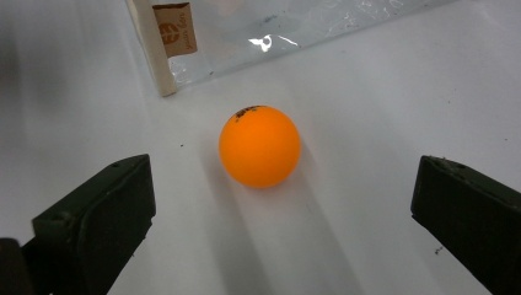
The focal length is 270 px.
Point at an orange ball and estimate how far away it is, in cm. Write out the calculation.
Pixel: (259, 140)
Edges: (231, 117), (288, 175)
Size in pixels = √((288 - 231)² + (175 - 117)²) = 81 px
Real size ≈ 3.7 cm
Distance from the camera = focal length · real size / size in pixels = 270 · 3.7 / 81 = 12.3 cm
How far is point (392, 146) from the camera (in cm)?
15.3
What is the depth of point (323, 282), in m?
0.125
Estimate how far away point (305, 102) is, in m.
0.166
